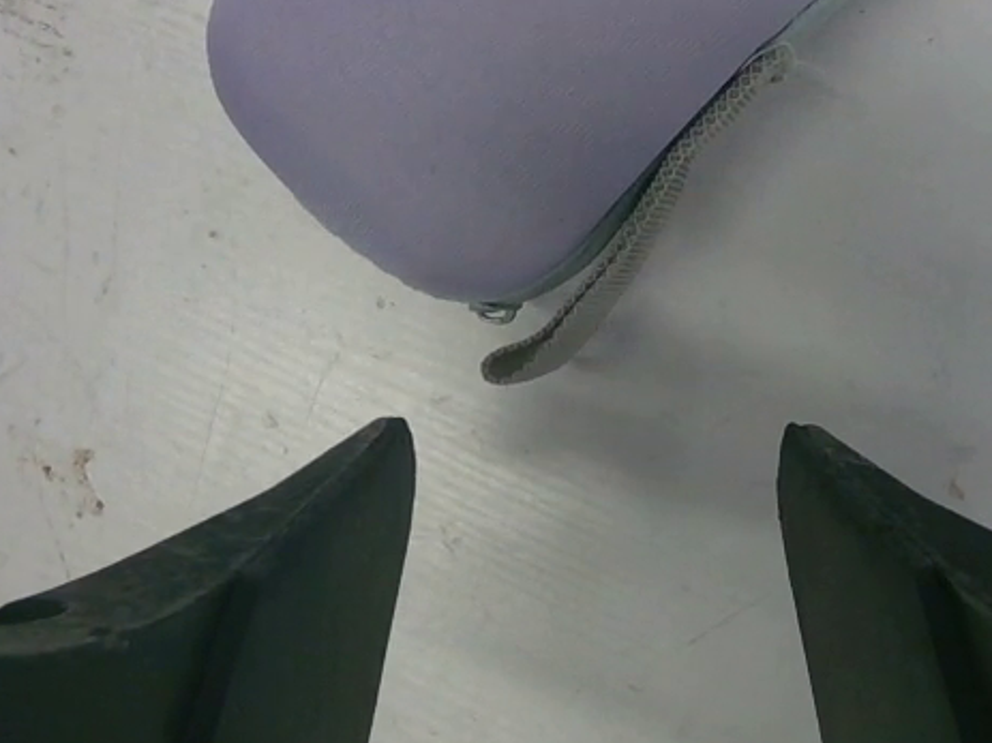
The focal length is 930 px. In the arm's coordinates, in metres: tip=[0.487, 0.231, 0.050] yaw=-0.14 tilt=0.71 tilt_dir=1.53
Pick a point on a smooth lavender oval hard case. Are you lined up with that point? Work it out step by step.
Smooth lavender oval hard case: at (568, 28)
Where the gripper would land if it went straight down: (611, 388)
Gap right in the picture ≈ -0.002 m
Gap up in the picture ≈ 0.061 m
Picture right, in the arm's axes = (cos(yaw), sin(yaw)) = (cos(-0.14), sin(-0.14)) = (0.990, -0.140)
Picture up, in the arm's axes = (-sin(yaw), cos(yaw)) = (0.140, 0.990)
Move = gap right * picture right + gap up * picture up = -0.002 * (0.990, -0.140) + 0.061 * (0.140, 0.990) = (0.007, 0.061) m
New position = tip + move = (0.487, 0.231) + (0.007, 0.061) = (0.494, 0.292) m
Distance to move = sqrt(0.007^2 + 0.061^2) = 0.061 m
Lined up (within 0.02 m)? 0.061 >= 0.02, so no
